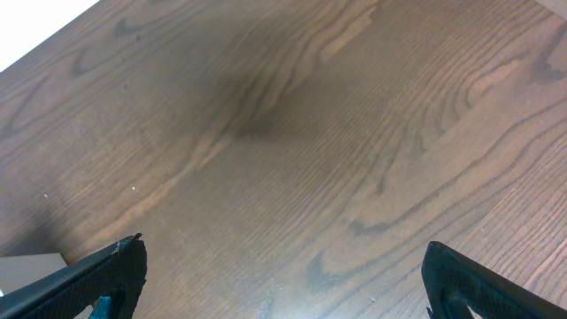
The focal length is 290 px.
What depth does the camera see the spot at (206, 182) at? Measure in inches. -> about 14.7 inches
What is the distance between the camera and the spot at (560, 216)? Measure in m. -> about 0.325 meters
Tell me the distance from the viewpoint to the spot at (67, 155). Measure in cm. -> about 40.4 centimeters
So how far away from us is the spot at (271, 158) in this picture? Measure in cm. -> about 37.5 centimeters
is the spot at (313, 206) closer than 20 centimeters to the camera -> no
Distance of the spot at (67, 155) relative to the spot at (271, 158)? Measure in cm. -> about 29.2 centimeters
